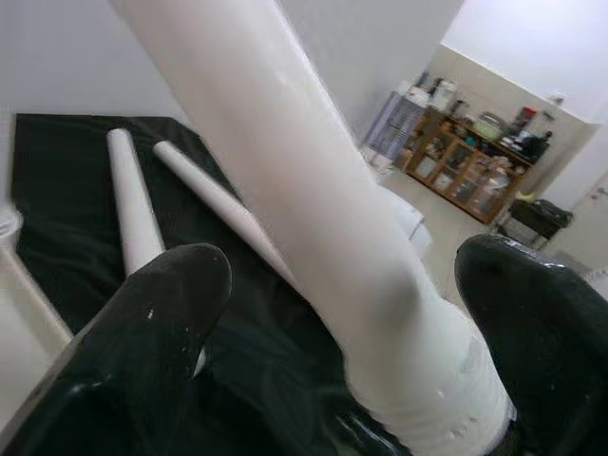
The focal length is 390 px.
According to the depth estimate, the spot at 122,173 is 468 millimetres from the camera.
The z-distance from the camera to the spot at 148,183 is 512 millimetres.
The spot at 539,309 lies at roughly 71 millimetres from the camera.
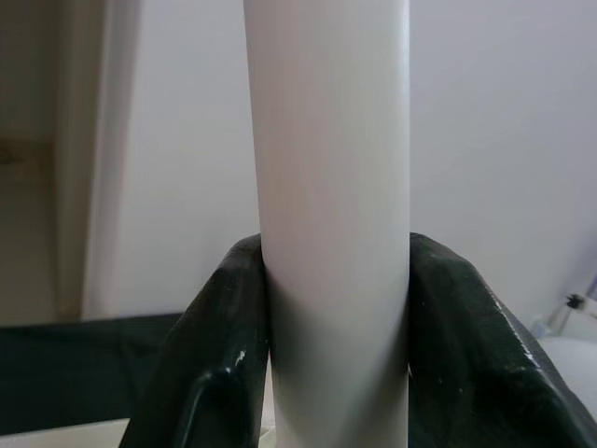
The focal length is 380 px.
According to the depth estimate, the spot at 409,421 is 79 millimetres from the camera.
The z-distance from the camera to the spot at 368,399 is 72 millimetres.
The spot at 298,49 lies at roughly 64 millimetres from the camera.
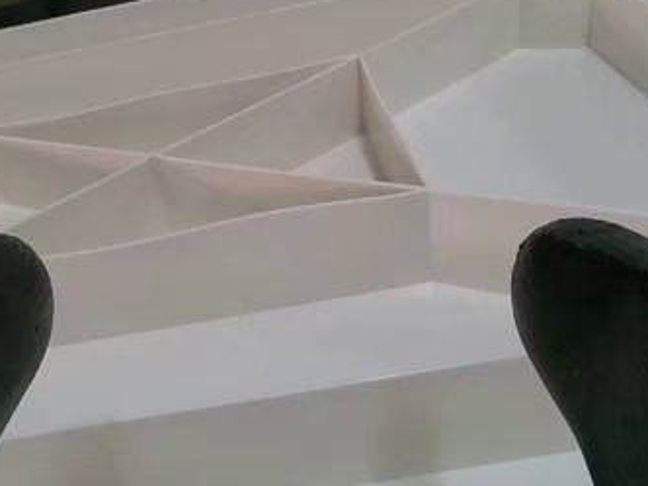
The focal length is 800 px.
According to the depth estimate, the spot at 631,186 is 266 millimetres from the camera.
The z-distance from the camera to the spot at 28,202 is 285 millimetres.
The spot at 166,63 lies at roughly 342 millimetres from the camera.
